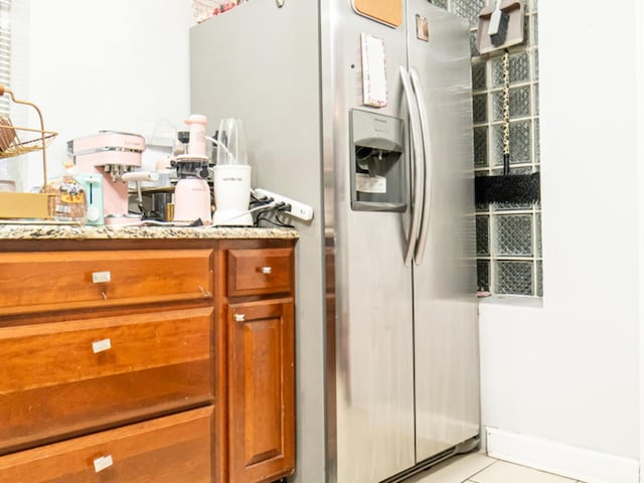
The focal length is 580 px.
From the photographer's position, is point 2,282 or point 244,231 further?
point 244,231

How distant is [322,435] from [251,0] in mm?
1467

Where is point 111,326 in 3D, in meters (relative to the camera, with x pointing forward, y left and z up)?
(1.37, 0.50, -0.20)

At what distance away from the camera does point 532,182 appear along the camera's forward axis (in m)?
2.29

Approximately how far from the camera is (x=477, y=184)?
246 centimetres

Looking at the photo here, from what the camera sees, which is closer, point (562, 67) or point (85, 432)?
point (85, 432)

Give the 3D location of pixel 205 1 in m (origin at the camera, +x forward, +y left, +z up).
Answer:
(2.39, 0.48, 1.00)

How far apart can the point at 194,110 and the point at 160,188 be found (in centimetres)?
49

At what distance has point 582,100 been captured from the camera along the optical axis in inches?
80.1

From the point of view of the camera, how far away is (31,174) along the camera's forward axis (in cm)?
187

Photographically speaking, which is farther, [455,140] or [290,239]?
[455,140]

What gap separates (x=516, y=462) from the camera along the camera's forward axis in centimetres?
216

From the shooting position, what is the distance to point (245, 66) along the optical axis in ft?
6.61

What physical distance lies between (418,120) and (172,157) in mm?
827

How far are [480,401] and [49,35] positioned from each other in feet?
6.80

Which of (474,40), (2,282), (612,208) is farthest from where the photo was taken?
(474,40)

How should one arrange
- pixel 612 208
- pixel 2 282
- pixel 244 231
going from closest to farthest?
pixel 2 282
pixel 244 231
pixel 612 208

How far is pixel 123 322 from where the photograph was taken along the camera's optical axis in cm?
139

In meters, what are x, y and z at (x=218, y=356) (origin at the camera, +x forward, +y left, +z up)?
(1.61, 0.29, -0.32)

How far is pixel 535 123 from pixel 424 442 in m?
1.32

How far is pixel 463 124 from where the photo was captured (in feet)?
7.41

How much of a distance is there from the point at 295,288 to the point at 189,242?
435 millimetres

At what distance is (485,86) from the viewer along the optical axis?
2.47 meters
